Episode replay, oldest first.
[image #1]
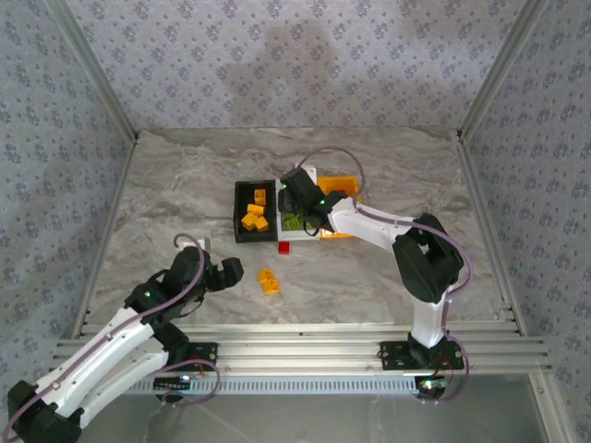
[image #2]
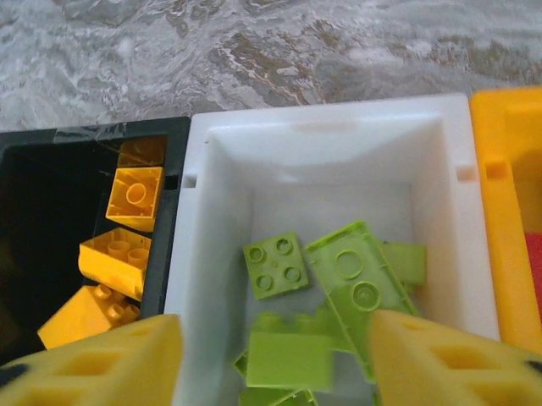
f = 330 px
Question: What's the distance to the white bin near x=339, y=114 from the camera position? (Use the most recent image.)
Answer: 141 mm

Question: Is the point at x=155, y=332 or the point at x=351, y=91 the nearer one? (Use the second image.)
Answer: the point at x=155, y=332

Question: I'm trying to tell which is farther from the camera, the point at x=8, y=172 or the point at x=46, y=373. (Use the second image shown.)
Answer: the point at x=8, y=172

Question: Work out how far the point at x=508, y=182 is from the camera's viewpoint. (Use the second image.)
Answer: 117 mm

